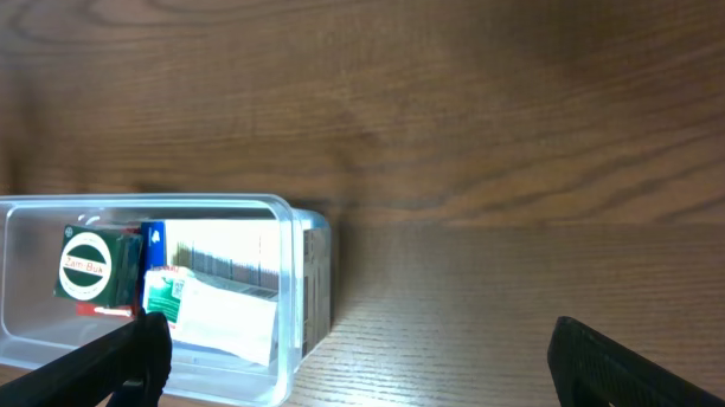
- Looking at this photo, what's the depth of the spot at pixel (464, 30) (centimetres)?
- 30.2 cm
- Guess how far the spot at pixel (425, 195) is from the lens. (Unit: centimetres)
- 30.5 cm
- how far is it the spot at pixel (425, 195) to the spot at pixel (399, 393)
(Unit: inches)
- 6.3 in
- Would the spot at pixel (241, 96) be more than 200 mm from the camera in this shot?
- yes
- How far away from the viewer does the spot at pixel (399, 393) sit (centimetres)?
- 30.4 cm
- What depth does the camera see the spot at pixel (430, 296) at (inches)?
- 11.8 in
